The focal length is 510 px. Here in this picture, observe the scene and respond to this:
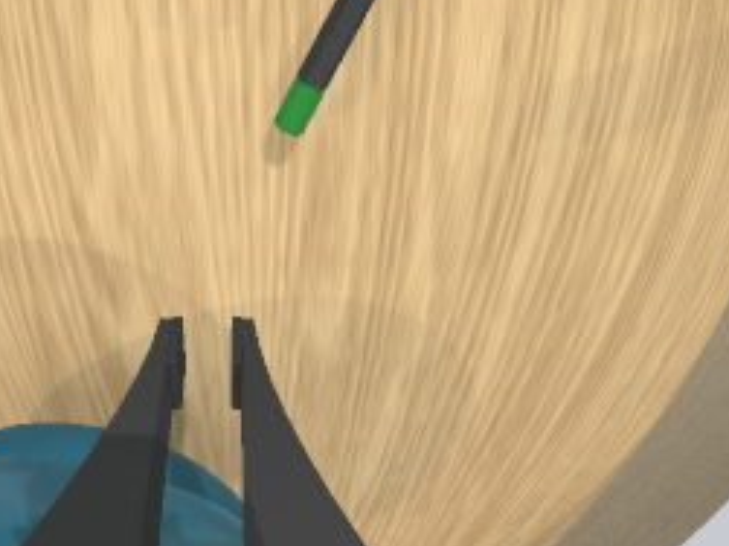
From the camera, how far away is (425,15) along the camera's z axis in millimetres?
131

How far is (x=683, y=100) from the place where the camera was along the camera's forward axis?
0.164 metres

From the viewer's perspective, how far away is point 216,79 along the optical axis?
5.05 inches

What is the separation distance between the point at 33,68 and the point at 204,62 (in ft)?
0.162

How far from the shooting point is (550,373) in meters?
0.233

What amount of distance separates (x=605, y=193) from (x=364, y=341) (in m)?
0.110

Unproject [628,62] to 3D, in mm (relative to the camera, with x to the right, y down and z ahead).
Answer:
(95, -71, 151)

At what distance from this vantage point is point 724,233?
21.0 centimetres

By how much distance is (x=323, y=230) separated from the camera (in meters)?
0.163

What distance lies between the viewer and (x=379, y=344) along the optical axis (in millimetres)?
197

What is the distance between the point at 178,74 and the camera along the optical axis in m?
0.124

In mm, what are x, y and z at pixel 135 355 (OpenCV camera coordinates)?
(-86, 32, 176)

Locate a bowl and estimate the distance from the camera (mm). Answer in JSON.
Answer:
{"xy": [24, 492], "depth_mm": 207}
